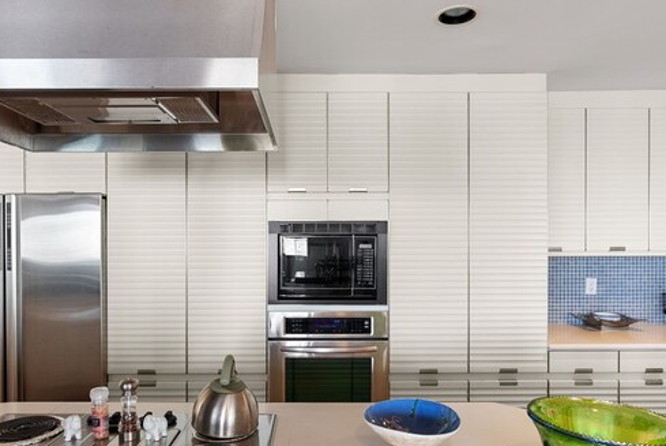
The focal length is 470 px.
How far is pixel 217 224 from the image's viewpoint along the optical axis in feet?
8.73

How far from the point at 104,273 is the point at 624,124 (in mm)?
3256

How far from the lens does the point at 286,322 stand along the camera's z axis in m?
2.58

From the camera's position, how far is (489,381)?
2.64 m

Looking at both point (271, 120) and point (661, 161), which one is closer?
point (271, 120)

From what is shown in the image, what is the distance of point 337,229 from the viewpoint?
2.65 m

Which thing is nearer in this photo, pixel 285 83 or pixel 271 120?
pixel 271 120

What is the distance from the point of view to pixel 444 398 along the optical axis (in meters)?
2.65

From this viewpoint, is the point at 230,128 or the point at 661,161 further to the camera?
the point at 661,161

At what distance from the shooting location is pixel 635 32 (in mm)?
2194

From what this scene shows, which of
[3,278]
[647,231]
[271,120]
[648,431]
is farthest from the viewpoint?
[647,231]

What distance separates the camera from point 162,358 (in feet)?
8.57

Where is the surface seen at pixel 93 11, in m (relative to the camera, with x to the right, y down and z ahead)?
(-0.51, -0.45, 1.03)

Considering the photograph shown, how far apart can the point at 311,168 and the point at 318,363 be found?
109 cm

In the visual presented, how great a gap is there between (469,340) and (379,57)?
162 centimetres

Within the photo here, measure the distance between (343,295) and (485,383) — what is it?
37.6 inches

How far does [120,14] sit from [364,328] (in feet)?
6.46

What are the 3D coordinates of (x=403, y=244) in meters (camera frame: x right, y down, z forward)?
(0.40, 0.13, 2.67)

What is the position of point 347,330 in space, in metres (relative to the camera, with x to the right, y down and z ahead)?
(0.08, 0.60, 2.58)

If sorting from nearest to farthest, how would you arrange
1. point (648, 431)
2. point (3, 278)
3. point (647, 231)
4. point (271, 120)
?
point (648, 431), point (271, 120), point (3, 278), point (647, 231)

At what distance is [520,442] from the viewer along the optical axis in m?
1.32

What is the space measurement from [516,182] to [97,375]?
8.38ft

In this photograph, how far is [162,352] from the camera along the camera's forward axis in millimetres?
2614
